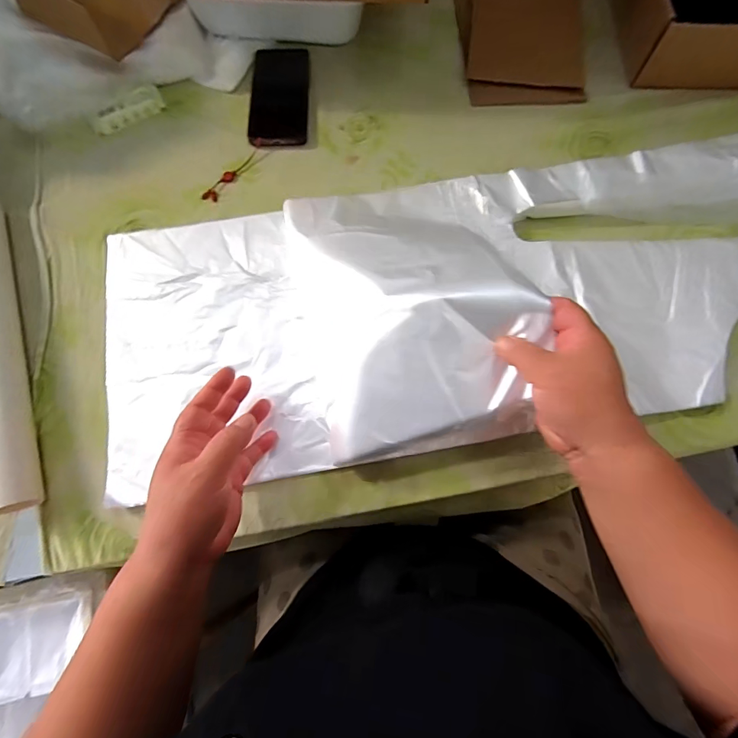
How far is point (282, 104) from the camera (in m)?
0.536
